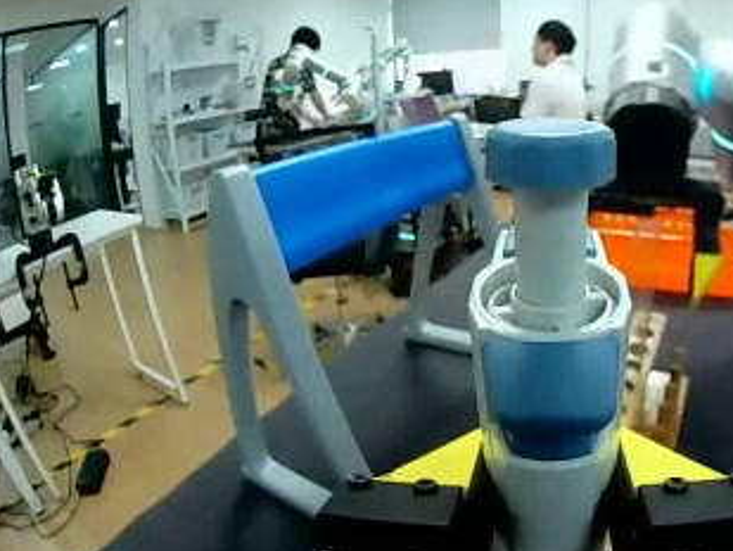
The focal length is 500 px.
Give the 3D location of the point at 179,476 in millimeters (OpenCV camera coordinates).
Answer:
(-691, 662, 1557)

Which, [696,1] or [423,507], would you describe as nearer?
[423,507]

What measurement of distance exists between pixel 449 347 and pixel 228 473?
30.0 centimetres

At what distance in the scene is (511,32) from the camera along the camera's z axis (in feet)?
17.285

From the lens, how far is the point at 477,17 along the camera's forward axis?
215.70 inches

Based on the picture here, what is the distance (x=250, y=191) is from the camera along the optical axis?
0.294 metres

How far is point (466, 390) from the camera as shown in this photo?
51.6 centimetres

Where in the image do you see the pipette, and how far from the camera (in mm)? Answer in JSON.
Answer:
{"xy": [546, 364], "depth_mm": 77}

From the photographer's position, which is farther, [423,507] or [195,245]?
[195,245]

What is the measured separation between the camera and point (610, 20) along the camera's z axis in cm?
450.0

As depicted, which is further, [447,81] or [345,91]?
[447,81]

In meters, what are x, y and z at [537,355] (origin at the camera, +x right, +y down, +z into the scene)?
(0.027, 0.013, 0.077)

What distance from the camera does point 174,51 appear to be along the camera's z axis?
13.993 feet

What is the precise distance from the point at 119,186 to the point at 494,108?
14.204 feet

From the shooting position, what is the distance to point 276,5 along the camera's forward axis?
4980 mm

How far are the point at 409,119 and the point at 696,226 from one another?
2275mm

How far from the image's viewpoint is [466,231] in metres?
3.121

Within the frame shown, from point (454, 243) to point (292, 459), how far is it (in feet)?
8.731
